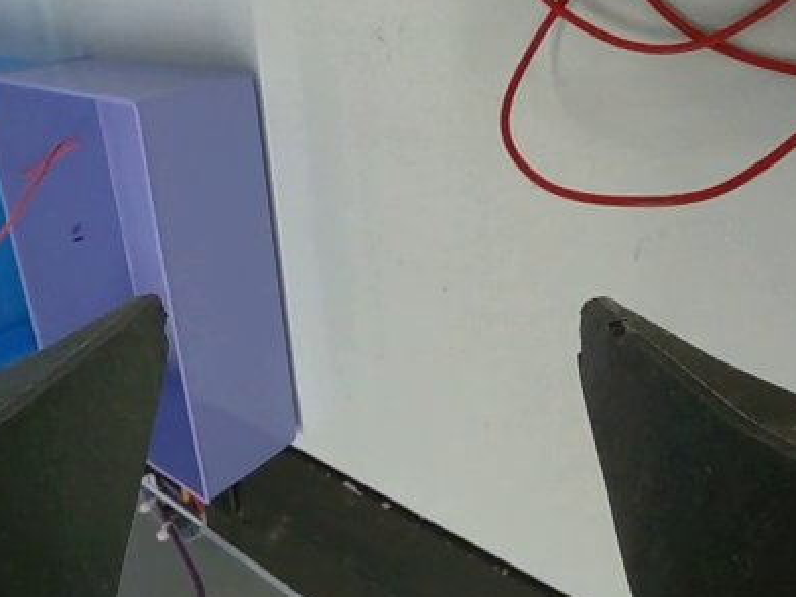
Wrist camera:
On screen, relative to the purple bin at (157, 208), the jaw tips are lower.
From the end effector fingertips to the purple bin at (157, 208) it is 244 mm.
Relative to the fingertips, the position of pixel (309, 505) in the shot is lower.
